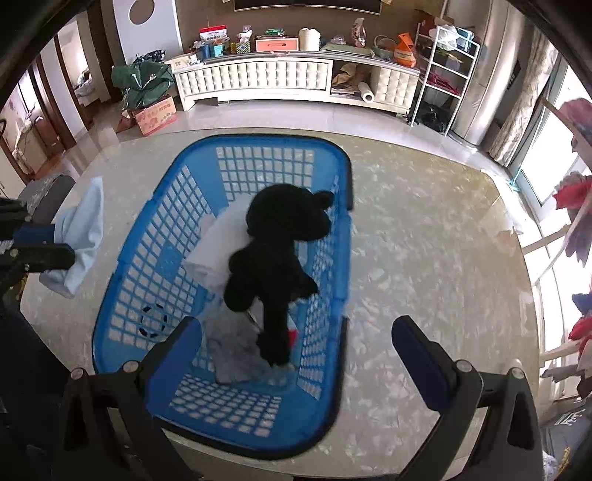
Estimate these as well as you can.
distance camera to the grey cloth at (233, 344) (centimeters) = 22.7
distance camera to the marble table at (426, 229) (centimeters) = 33.1
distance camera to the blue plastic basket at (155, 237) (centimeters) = 18.5
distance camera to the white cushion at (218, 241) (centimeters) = 22.2
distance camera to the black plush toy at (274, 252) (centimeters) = 17.6
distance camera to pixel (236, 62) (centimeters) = 105.2
